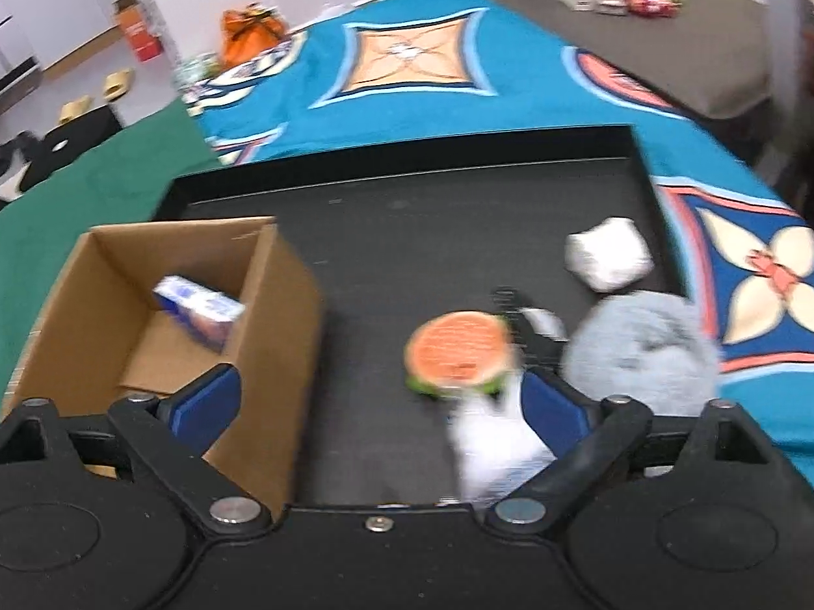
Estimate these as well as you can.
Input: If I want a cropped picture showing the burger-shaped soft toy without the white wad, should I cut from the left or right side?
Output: right
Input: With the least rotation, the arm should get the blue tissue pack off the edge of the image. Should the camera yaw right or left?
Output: right
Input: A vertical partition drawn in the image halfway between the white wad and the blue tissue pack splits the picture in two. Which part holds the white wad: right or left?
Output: right
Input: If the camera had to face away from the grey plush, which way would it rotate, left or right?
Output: left
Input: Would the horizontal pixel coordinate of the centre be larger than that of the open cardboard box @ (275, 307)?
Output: yes
